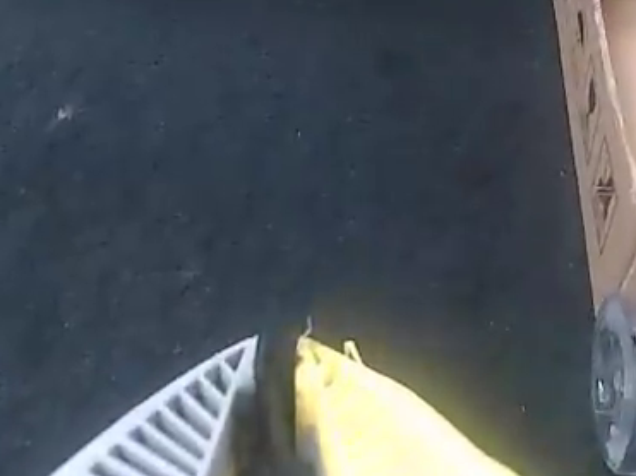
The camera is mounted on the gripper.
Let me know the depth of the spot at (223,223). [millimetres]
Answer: 248 millimeters
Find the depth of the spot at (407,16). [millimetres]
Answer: 302 millimeters
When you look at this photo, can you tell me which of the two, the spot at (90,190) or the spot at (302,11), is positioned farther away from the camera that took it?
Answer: the spot at (302,11)
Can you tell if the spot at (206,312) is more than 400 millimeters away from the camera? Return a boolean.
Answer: false
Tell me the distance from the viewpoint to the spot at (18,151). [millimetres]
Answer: 275 millimeters
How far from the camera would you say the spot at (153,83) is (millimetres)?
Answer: 291 millimeters
